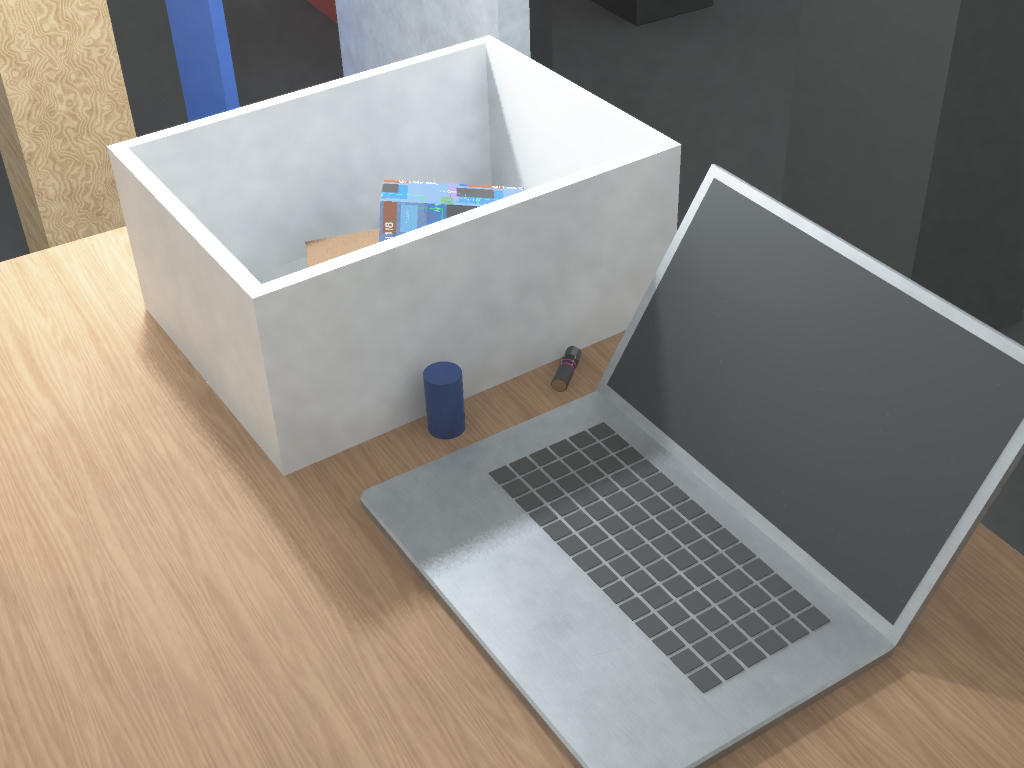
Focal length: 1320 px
Operator: i need the depth for the laptop at pixel (722, 493)
Roughly is fine. Say it as you would aloud.
Robot: One hundred one centimetres
Operator: I want to know how far the battery at pixel (566, 369) is from the camera. Roughly is fine. Say it as you would aloud.
Robot: One hundred fourteen centimetres
Operator: Is it the surface at (607, 698) or the cylinder at pixel (444, 400) that's closer to the camera?
Robot: The surface at (607, 698)
Operator: how far is the surface at (315, 142) from the battery at pixel (566, 369) in real life
Roughly is fine. Say it as you would aloud.
Robot: Thirty-four centimetres
Operator: What's the depth of the surface at (874, 53) in this frame? Roughly is fine. Say it as you would aloud.
Robot: Two hundred thirty-nine centimetres
Operator: Could you estimate how far the surface at (860, 347) is from the camera? Roughly is fine. Say it as you would aloud.
Robot: Ninety-three centimetres
Operator: Of the two, the surface at (325, 75) and the surface at (291, 412), which is closest to the camera?
Robot: The surface at (291, 412)
